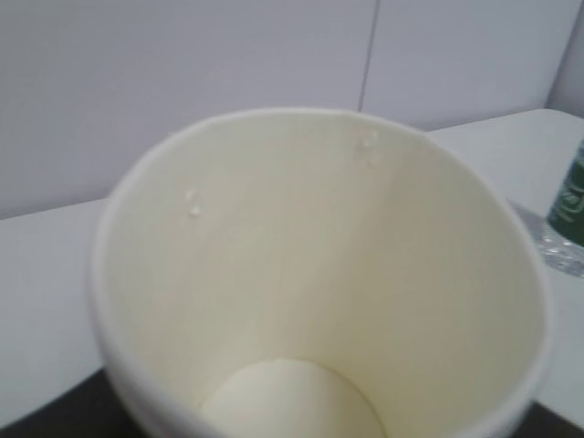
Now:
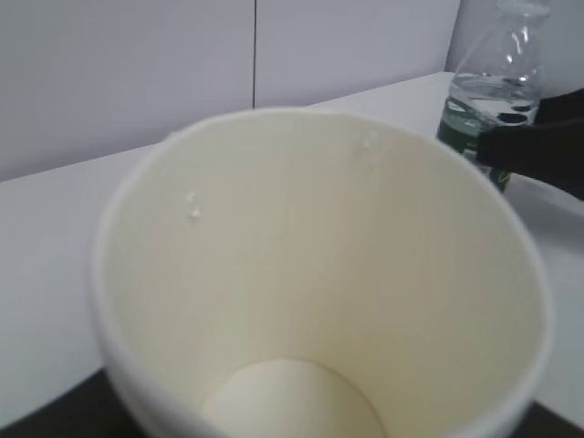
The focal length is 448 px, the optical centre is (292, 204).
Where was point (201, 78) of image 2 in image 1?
[318, 102]
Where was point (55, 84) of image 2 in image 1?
[196, 102]
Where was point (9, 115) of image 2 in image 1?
[157, 128]
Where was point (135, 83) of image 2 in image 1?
[261, 104]
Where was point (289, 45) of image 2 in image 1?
[401, 73]
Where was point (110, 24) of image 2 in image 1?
[248, 50]
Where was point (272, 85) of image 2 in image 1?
[380, 111]
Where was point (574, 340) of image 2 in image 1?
out of view
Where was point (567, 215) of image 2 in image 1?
out of view
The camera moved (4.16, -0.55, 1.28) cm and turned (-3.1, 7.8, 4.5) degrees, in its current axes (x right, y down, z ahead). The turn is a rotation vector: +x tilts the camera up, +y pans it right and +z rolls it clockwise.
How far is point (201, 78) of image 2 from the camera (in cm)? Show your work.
In image 1: (318, 102)
Lens distortion: small
Corrected for the turn = (318, 102) rotated by (3.1, -7.8, -4.5) degrees = (248, 77)
Parallax in x = 248 − 201 = 47 px
Pixels from centre = 248 − 292 = -44 px
Depth = (focal length × move right − pixels from centre × move ahead) ÷ parallax = (448 × 4.16 − (-44) × 1.28) ÷ 47 = (1863.68 − (-56.32)) ÷ 47 = 1920 ÷ 47 = 40.9 cm
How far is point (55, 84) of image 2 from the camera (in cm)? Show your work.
In image 1: (196, 102)
Lens distortion: small
Corrected for the turn = (196, 102) rotated by (3.1, -7.8, -4.5) degrees = (119, 82)
Parallax in x = 119 − 55 = 64 px
Pixels from centre = 119 − 292 = -173 px
Depth = (focal length × move right − pixels from centre × move ahead) ÷ parallax = (448 × 4.16 − (-173) × 1.28) ÷ 64 = (1863.68 − (-221.44)) ÷ 64 = 2085.12 ÷ 64 = 32.6 cm
